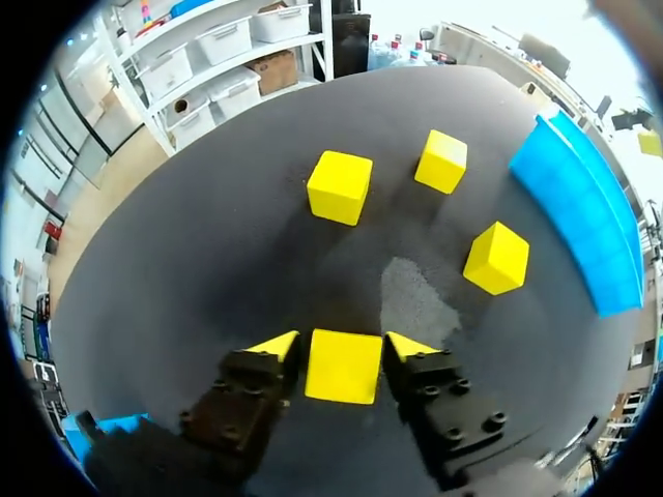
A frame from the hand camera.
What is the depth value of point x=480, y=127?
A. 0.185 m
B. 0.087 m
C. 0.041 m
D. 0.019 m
A
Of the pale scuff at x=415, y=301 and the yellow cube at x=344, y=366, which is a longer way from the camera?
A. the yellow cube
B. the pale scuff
B
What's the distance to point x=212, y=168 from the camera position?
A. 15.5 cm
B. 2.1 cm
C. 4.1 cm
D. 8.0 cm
A
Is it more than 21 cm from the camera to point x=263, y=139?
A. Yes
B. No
B
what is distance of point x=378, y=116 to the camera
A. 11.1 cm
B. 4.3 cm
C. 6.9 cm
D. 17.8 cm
D
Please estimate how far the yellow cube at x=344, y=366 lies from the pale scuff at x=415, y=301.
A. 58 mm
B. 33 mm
A
